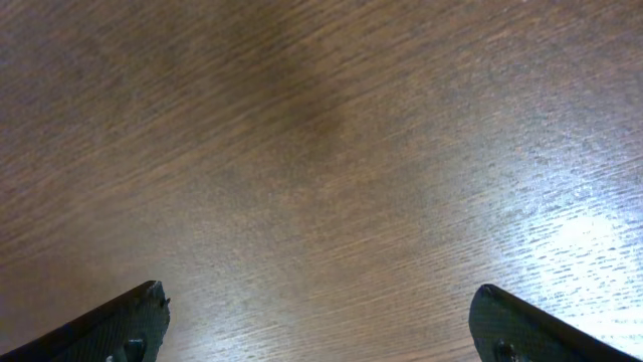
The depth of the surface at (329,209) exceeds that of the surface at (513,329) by 0.090m.
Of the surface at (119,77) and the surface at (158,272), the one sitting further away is the surface at (158,272).
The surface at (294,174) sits 0.161m from the camera.
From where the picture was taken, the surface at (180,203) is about 0.176m away.
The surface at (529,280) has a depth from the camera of 0.162m.
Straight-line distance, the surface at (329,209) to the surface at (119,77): 0.121m.
